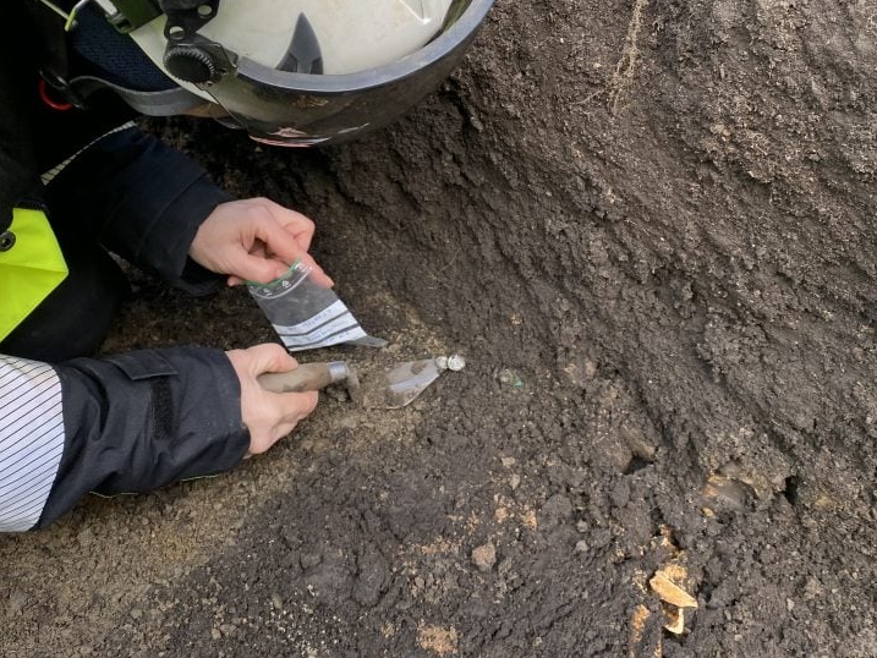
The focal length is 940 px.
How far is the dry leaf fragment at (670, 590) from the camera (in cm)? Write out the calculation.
Edge pixels: (650, 578), (697, 608)
Actual size ≈ 4.0 cm
Apparent size = sqrt((697 - 650)^2 + (608 - 578)^2) = 56 px
Depth = focal length * actual size / apparent size = 940 * 4.0 / 56 = 67.1 cm
